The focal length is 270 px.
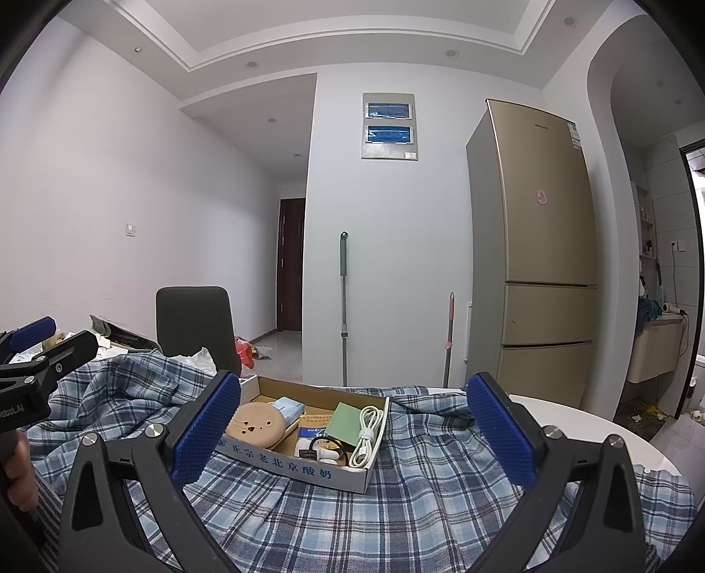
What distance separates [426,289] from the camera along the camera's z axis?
4.637 feet

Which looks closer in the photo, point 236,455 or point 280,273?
point 236,455

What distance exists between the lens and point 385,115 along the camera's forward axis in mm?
1376

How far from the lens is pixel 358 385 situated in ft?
4.838

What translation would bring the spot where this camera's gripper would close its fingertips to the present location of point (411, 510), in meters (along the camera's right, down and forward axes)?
(0.059, 0.178, 0.071)

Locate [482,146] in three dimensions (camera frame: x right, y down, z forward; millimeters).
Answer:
(627, -705, 1045)

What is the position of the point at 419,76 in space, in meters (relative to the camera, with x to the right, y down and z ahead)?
(0.457, -1.455, 1.329)

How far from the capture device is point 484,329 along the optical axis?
1.159 m

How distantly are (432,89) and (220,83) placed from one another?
1595 millimetres

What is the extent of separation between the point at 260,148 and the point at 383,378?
9.506ft

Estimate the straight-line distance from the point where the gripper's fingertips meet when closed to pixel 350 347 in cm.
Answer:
136.9

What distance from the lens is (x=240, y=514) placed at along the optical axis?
6.99 inches

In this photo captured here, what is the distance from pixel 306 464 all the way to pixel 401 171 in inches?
58.45

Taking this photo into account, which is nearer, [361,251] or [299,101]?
[361,251]

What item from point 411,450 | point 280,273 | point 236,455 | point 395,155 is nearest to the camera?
point 236,455

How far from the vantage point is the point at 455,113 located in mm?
1324

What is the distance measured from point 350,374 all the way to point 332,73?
6.470ft

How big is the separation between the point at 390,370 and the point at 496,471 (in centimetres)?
123.5

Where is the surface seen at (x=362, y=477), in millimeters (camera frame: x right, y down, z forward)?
(12, 182, 225)

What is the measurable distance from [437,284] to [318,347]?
29.23 inches

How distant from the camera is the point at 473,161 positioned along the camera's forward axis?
1212mm

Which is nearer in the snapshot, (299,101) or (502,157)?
(502,157)

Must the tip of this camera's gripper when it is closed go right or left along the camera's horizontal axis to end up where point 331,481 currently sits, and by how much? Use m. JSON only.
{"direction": "left", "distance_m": 0.022}

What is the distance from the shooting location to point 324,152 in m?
1.445

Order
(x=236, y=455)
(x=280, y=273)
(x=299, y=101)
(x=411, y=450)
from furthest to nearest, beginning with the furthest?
(x=280, y=273) > (x=299, y=101) > (x=411, y=450) > (x=236, y=455)

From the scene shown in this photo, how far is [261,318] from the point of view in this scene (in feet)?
12.197

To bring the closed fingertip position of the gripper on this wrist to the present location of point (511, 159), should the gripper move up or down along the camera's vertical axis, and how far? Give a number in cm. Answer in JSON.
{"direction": "up", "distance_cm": 58.0}
